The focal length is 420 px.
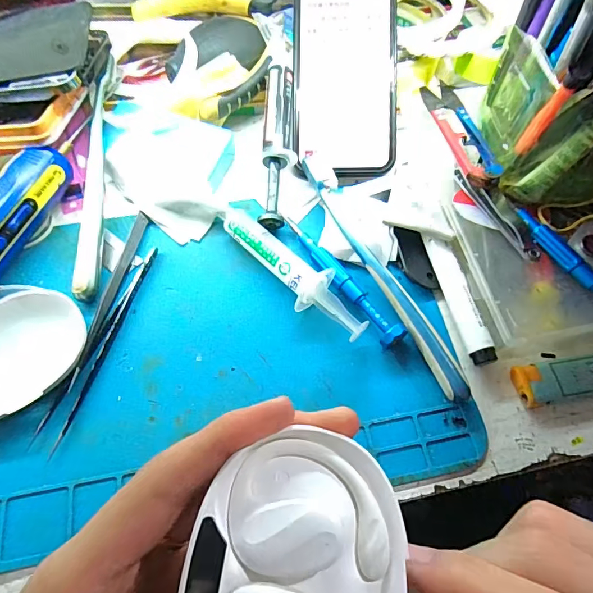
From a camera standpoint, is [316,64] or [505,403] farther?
[316,64]

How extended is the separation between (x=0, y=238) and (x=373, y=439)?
24.4 cm

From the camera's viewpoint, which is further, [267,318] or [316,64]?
[316,64]

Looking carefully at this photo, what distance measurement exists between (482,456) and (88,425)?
0.212m

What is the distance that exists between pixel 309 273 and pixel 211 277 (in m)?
0.065

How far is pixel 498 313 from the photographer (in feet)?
0.764

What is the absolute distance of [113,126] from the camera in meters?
0.295

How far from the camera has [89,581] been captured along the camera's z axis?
122mm

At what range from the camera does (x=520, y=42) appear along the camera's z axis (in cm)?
22.7

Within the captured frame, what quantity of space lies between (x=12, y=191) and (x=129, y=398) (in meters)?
0.144

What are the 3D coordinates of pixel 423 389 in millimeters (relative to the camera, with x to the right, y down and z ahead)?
(72, 53, 240)

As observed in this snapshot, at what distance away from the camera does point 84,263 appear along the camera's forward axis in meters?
0.260

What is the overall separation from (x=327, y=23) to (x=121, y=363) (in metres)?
0.272

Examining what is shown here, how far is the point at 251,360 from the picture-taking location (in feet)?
0.811

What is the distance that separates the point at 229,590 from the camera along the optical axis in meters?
0.116

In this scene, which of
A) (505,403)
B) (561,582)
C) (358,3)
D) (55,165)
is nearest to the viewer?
(561,582)

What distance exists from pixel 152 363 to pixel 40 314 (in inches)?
4.31

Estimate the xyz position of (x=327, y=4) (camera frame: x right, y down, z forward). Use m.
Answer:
(0.022, -0.210, 0.303)

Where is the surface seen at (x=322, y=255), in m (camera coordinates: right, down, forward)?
(0.017, -0.026, 0.271)

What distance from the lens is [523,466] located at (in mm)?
224

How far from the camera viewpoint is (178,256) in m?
0.277

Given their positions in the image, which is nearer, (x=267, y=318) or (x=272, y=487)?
(x=272, y=487)

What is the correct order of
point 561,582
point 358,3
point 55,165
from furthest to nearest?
point 358,3, point 55,165, point 561,582
